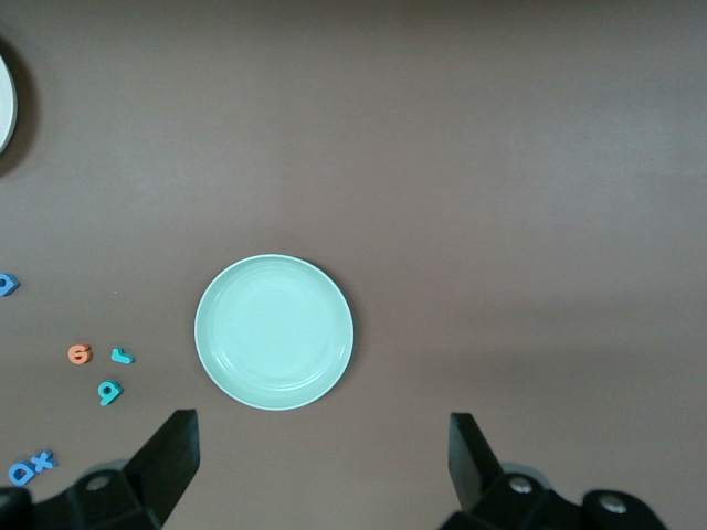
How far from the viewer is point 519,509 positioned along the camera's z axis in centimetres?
9.6

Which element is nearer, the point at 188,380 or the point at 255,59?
the point at 255,59

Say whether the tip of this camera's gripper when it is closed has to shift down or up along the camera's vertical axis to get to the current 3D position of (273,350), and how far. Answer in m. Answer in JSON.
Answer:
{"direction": "down", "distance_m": 0.049}

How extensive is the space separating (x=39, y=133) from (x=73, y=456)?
43.3 cm

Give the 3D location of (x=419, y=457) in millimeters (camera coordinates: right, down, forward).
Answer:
(84, 255, 567)

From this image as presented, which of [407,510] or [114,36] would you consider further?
[407,510]

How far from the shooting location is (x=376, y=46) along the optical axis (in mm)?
517

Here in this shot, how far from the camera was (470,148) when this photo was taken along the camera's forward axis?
0.526m

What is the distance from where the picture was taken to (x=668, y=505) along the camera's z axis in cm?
56.2

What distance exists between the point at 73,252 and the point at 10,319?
0.422 ft

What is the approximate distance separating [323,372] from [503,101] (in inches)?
15.97

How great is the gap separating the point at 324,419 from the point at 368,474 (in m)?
0.097

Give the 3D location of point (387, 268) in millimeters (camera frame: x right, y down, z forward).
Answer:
(39, 3, 544)

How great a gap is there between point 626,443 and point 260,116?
24.96 inches

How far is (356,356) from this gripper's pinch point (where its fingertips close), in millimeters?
396

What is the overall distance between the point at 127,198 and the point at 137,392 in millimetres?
258

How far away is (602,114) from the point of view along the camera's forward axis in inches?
20.39

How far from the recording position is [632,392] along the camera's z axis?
1.805 ft

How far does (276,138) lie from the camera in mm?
530

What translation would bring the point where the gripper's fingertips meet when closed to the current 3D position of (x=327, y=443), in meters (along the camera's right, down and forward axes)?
(-0.028, 0.176, 0.405)

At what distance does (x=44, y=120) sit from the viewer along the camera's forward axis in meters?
0.536

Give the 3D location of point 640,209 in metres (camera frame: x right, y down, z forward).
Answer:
(0.354, -0.072, 0.528)

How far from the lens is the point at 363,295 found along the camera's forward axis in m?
0.548

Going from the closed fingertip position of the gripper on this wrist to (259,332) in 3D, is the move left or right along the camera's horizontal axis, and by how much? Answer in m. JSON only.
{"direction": "left", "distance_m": 0.114}
